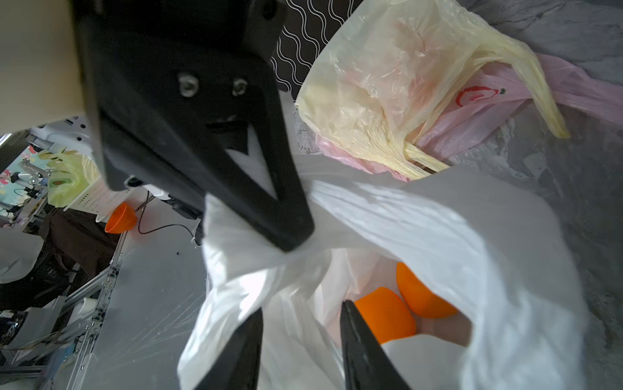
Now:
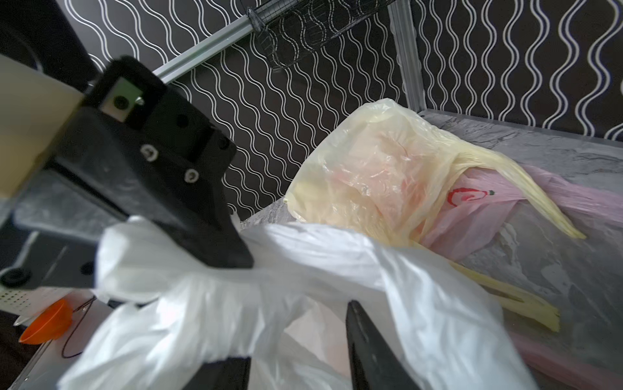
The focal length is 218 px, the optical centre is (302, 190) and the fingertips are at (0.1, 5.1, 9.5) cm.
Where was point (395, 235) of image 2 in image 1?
[393, 138]
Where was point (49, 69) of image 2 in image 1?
out of view
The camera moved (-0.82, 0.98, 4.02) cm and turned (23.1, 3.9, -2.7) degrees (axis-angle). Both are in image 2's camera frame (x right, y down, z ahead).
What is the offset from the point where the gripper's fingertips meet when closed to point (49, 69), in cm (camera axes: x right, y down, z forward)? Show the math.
Same point in image 1: out of view, so can't triangulate
Depth ≈ 11.9 cm
Right of the camera ≈ -13.8 cm
Down from the camera ≈ -6.2 cm
Offset = (right, down, depth) - fingertips = (-13.8, -6.2, 11.9) - (0.1, 5.1, 9.5) = (-13.9, -11.3, 2.4) cm
Is that point where the fingertips would close? no
